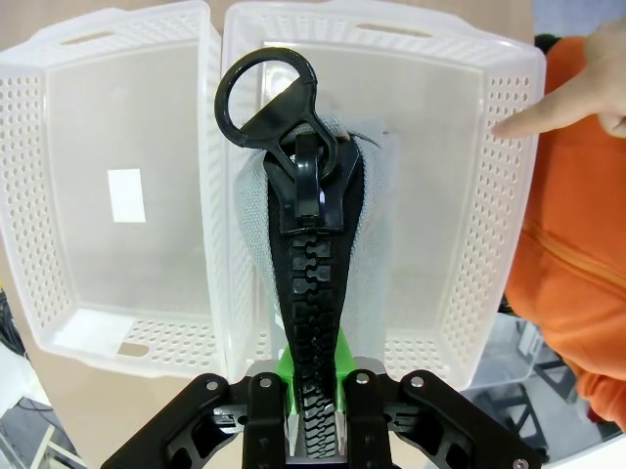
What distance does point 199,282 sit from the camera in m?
0.324

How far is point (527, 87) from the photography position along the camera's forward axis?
0.204 meters

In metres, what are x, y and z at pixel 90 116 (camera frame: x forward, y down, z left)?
(0.266, -0.112, 0.206)

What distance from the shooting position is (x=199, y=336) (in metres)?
0.318

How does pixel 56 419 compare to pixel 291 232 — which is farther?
pixel 56 419

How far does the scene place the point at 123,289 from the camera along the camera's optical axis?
1.077 ft

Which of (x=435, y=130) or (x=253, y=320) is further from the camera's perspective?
(x=253, y=320)

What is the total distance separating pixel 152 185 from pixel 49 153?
12.6 cm

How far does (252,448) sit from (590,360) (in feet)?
1.128

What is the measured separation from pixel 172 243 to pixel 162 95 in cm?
13.4

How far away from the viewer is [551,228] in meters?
0.283

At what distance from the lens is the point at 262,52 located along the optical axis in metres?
0.111

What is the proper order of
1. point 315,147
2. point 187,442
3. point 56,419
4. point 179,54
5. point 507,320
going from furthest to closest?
point 56,419 > point 507,320 > point 179,54 > point 315,147 > point 187,442

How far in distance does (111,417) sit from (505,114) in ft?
1.948

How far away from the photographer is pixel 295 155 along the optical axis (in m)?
0.106

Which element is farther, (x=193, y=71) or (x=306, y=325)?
(x=193, y=71)

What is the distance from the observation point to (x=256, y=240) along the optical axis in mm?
116

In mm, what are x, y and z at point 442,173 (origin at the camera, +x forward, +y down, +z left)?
(287, -57, -109)

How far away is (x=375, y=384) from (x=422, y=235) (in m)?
0.226

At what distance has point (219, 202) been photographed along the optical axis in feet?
0.744

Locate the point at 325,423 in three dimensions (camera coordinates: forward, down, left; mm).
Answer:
(118, 68, -4)

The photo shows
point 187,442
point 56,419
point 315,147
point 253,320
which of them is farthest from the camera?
point 56,419

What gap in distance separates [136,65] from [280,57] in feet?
0.715
